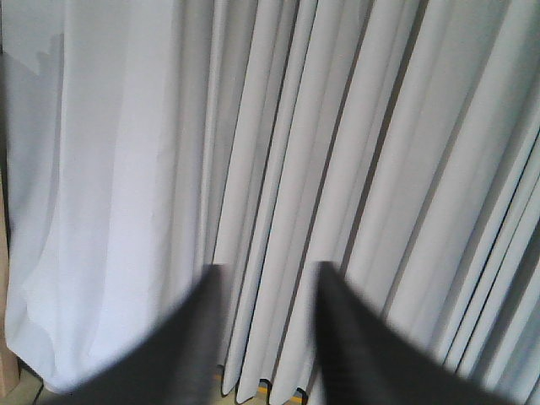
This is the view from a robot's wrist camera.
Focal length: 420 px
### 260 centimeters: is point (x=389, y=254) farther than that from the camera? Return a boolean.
False

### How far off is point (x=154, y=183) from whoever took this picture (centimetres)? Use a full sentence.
From the look of it, point (x=154, y=183) is 98.2 centimeters from the camera.

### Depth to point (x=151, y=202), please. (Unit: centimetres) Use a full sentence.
The picture puts point (x=151, y=202) at a depth of 99.6 centimeters.

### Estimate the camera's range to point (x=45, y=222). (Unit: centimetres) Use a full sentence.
The range from the camera to point (x=45, y=222) is 107.9 centimeters.

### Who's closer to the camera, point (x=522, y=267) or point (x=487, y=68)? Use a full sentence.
Between point (x=522, y=267) and point (x=487, y=68), the one that comes first in depth is point (x=487, y=68).

